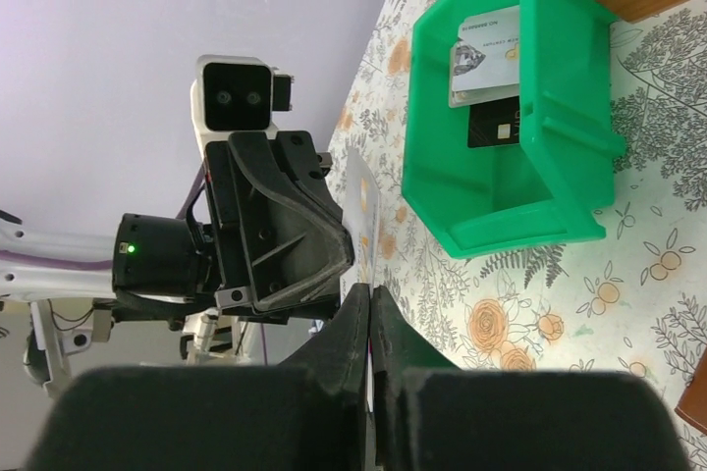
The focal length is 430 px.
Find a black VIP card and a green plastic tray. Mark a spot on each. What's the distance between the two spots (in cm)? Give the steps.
Black VIP card: pixel (493, 115), depth ≈ 31.6 cm
Green plastic tray: pixel (507, 196), depth ≈ 31.9 cm
Difference across the image ≈ 6.2 cm
Depth difference = 31.9 − 31.6 = 0.3 cm
Distance = √(difference across the image² + depth difference²) = √(6.2² + 0.3²) = 6.2 cm
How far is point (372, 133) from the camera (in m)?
0.556
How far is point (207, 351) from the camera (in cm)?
146.9
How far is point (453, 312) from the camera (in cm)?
35.2
